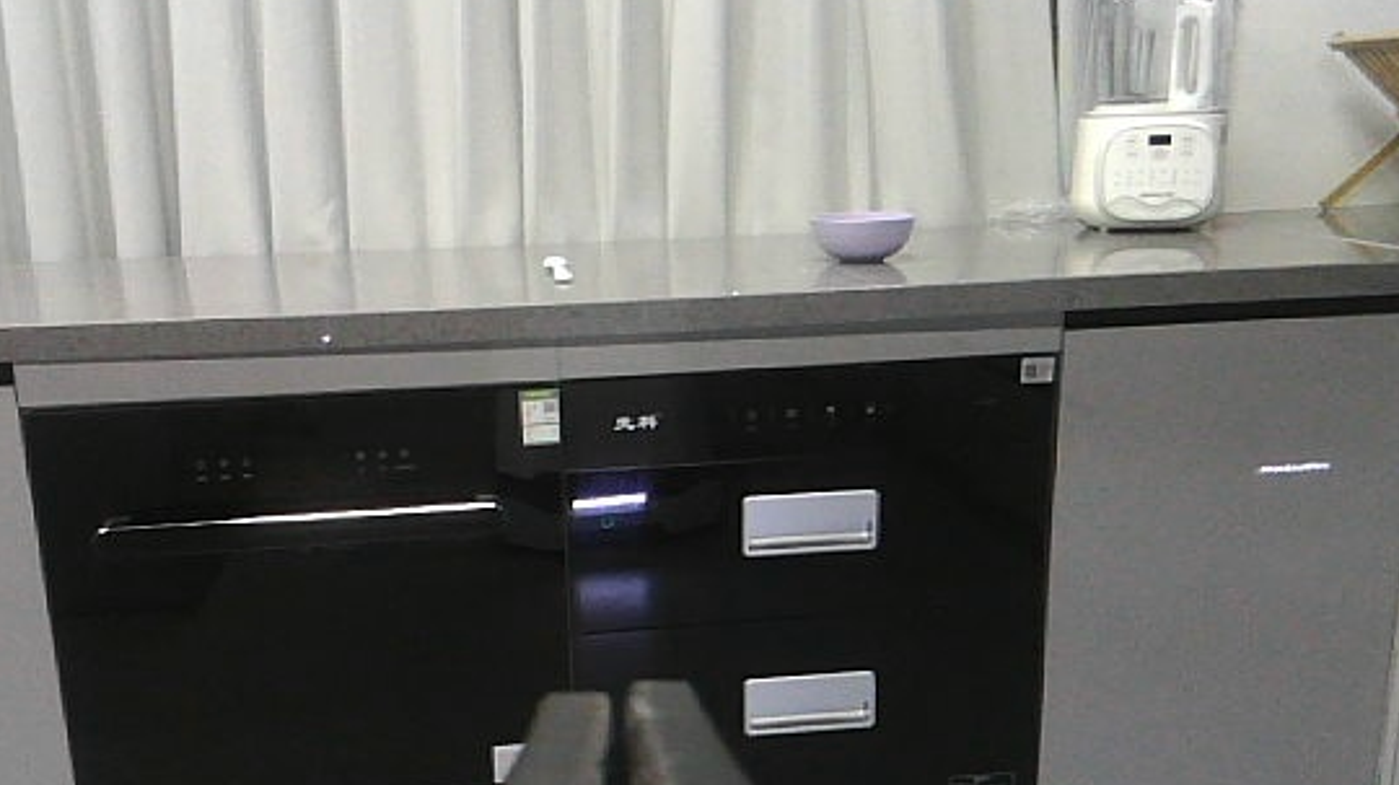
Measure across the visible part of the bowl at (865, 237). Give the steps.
Real span ≈ 11.2 cm
Endpoints: (817, 237), (908, 237)
Apparent span = 908 - 817 = 91 px
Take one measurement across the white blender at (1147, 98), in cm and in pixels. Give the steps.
Real span ≈ 21.6 cm
Endpoints: (1084, 94), (1223, 103)
Apparent span = sqrt((1223 - 1084)^2 + (103 - 94)^2) = 139 px
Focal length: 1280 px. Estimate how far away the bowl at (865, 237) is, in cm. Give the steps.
Distance = focal length * real span / apparent span = 1280 * 11.2 / 91 = 157.5 cm
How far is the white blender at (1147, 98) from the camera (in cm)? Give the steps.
Distance = focal length * real span / apparent span = 1280 * 21.6 / 139 = 198.9 cm
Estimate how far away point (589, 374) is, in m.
1.441
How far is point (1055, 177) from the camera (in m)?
2.069
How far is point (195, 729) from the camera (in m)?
1.497
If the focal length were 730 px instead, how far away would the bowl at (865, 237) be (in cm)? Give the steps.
Distance = focal length * real span / apparent span = 730 * 11.2 / 91 = 89.8 cm
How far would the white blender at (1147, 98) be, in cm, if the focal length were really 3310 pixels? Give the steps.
Distance = focal length * real span / apparent span = 3310 * 21.6 / 139 = 514.4 cm
